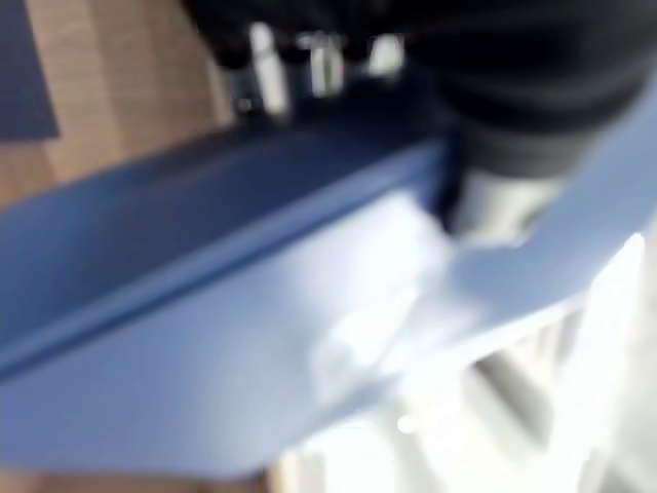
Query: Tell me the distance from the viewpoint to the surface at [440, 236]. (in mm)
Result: 93
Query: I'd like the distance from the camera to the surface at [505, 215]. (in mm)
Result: 77
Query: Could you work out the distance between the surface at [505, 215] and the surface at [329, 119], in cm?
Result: 5.4
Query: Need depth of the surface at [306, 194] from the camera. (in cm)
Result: 7.3
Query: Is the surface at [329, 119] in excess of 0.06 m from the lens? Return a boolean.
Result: True
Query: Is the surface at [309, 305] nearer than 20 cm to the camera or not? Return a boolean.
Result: True
